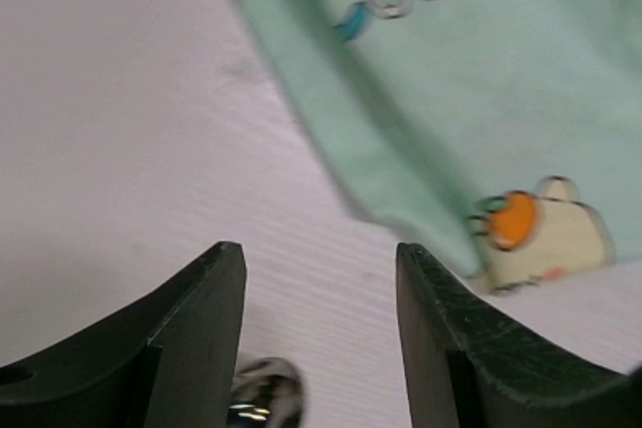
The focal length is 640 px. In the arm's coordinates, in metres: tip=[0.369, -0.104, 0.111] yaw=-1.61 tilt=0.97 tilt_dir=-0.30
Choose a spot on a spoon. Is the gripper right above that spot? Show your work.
Spoon: pixel (266, 405)
Going straight down, the gripper lands at: (232, 235)
Offset right in the image ≈ 0.007 m
Offset up in the image ≈ -0.059 m
Image right, in the arm's axes = (cos(yaw), sin(yaw)) = (cos(-1.61), sin(-1.61)) = (-0.039, -0.999)
Image up, in the arm's axes = (-sin(yaw), cos(yaw)) = (0.999, -0.039)
Move = offset right × image right + offset up × image up = 0.007 × (-0.039, -0.999) + (-0.059) × (0.999, -0.039) = (-0.059, -0.005) m
Goal = tip + move = (0.369, -0.104) + (-0.059, -0.005) = (0.310, -0.109) m
Length of the move = √((-0.059)² + (-0.005)²) = 0.059 m
Lined up (within 0.02 m)? 0.059 ≥ 0.02, so no
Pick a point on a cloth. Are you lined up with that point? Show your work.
Cloth: pixel (554, 15)
Going straight down, the gripper lands at: (232, 235)
Offset right in the image ≈ 0.148 m
Offset up in the image ≈ 0.098 m
Image right, in the arm's axes = (cos(yaw), sin(yaw)) = (cos(-1.61), sin(-1.61)) = (-0.039, -0.999)
Image up, in the arm's axes = (-sin(yaw), cos(yaw)) = (0.999, -0.039)
Move = offset right × image right + offset up × image up = 0.148 × (-0.039, -0.999) + 0.098 × (0.999, -0.039) = (0.092, -0.152) m
Goal = tip + move = (0.369, -0.104) + (0.092, -0.152) = (0.461, -0.256) m
Length of the move = √(0.092² + (-0.152)²) = 0.178 m
Lined up (within 0.02 m)? 0.178 ≥ 0.02, so no
